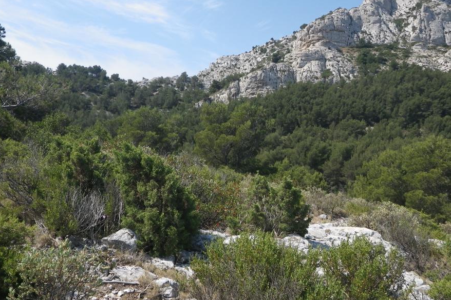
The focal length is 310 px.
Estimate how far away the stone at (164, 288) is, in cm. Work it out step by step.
Endpoints: (154, 284), (178, 284)
True span ≈ 25.6 cm
Span in pixels = 178 - 154 = 24 px
Distance = focal length * true span / span in pixels = 310 * 25.6 / 24 = 330.7 cm
